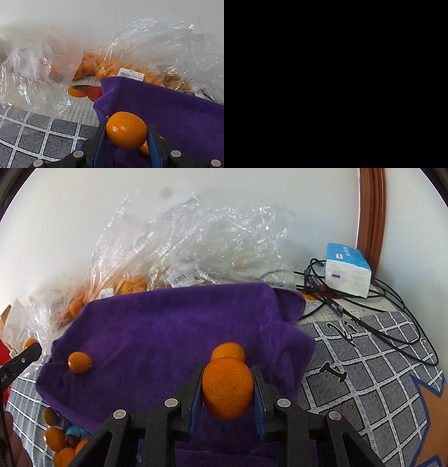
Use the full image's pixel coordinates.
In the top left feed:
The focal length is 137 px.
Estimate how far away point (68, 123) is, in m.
0.185
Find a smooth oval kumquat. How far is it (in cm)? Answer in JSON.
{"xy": [126, 129], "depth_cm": 10.2}
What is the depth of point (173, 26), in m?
0.257
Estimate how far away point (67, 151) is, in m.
0.151
